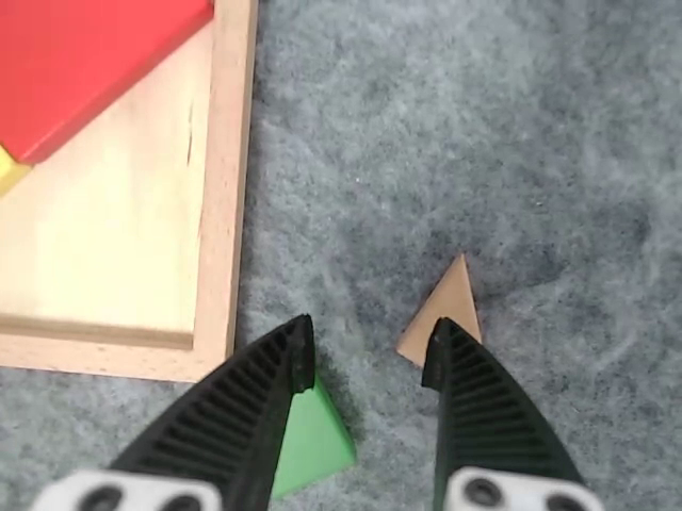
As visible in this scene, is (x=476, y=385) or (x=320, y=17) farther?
(x=320, y=17)

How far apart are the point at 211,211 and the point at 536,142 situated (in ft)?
0.317

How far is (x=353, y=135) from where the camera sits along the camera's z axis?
14.2cm

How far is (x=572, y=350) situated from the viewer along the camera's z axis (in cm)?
14.9

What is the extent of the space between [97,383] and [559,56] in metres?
0.170

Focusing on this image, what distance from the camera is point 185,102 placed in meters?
0.139

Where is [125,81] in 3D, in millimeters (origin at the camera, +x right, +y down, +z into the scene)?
(-62, -48, 132)

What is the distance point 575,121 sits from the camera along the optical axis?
14.2 centimetres

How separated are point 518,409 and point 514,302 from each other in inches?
2.44

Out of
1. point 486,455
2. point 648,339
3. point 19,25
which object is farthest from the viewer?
point 648,339

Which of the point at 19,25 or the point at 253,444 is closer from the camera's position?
the point at 253,444

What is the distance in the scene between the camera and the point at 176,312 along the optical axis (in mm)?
145

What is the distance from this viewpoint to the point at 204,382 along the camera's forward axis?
9.6cm

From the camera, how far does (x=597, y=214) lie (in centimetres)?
14.5

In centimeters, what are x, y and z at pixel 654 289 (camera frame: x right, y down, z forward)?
(9.2, 1.0, 14.7)

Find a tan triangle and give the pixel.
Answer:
[447, 309]

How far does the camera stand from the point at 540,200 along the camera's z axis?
0.144m

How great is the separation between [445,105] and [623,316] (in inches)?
3.32
